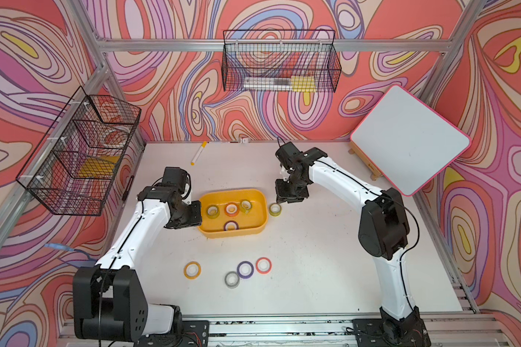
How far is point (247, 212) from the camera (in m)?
0.985
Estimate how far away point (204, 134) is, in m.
1.228
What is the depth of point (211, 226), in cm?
96.7
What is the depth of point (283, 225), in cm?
97.2
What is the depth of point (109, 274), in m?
0.435
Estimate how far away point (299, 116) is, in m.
1.171
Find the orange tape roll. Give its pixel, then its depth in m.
(192, 270), 0.868 m
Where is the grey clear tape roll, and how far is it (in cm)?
(231, 279), 84.5 cm
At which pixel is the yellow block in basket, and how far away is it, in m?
(94, 167), 0.730 m
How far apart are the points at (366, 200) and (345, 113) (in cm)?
68.8
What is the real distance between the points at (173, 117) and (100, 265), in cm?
82.4
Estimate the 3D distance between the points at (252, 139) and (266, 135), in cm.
6.7
